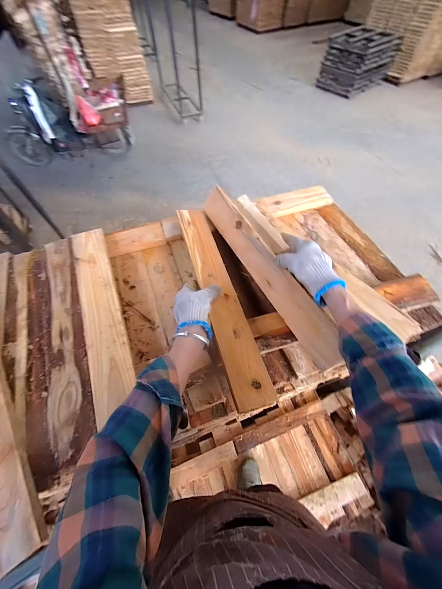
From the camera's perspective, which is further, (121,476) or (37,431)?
(37,431)

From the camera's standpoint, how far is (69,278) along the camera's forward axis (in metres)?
0.506

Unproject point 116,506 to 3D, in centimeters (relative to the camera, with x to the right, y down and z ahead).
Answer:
(-9.4, 19.1, 20.8)

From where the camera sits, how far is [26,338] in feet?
1.432

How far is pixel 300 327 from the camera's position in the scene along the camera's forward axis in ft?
1.459

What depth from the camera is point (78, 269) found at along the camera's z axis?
0.521 m

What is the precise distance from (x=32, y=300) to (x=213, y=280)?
37.7 cm

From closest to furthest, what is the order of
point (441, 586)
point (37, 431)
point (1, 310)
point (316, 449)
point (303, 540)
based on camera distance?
point (441, 586) < point (303, 540) < point (37, 431) < point (1, 310) < point (316, 449)

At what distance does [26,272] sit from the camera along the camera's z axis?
51.5cm

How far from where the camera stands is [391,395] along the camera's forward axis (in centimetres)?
28.1

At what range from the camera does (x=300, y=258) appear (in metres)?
0.408

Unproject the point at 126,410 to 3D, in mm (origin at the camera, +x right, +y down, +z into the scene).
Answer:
(-116, 143, 283)

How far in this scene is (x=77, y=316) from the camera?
45.9cm

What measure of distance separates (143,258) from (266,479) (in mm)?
1116

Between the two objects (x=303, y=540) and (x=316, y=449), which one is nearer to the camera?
(x=303, y=540)

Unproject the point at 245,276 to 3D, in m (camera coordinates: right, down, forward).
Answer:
(0.059, -0.043, 0.557)

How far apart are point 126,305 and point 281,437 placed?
1036 mm

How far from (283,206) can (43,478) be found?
2.467ft

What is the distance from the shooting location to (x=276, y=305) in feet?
1.560

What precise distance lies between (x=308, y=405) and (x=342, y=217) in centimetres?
96.4

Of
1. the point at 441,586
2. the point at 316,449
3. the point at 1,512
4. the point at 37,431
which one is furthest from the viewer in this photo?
the point at 316,449

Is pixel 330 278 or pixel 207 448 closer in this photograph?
pixel 330 278

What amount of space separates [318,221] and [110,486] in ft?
2.297
